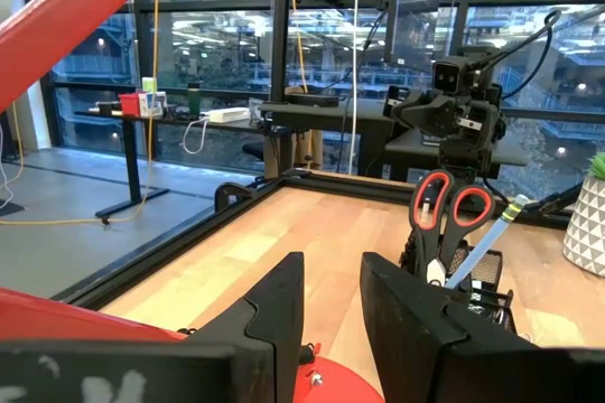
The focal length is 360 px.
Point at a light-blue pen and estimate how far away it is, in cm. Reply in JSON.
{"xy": [519, 202], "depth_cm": 23.2}
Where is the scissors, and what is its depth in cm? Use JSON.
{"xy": [435, 256], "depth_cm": 34.3}
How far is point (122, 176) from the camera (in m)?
3.669
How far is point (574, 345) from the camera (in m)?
0.359
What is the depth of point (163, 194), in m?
3.252
